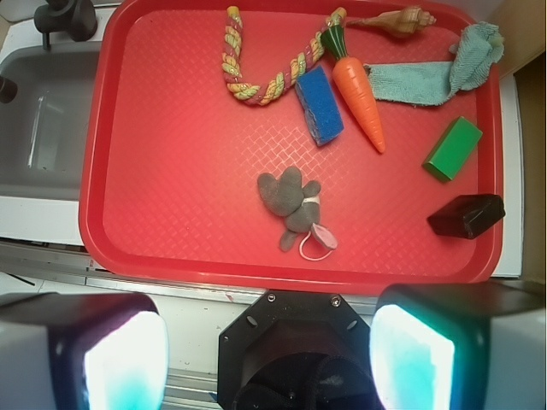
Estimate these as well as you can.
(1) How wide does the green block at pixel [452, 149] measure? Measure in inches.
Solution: It's about 1.3 inches across.
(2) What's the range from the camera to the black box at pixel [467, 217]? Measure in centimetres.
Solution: Close to 22.5 centimetres.
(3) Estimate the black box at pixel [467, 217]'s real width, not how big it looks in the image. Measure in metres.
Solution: The black box at pixel [467, 217]: about 0.059 metres.
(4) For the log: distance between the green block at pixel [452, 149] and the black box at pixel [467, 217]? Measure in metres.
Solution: About 0.076 metres, straight-line.
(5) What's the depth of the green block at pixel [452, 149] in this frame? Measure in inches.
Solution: I'd estimate 10.3 inches.
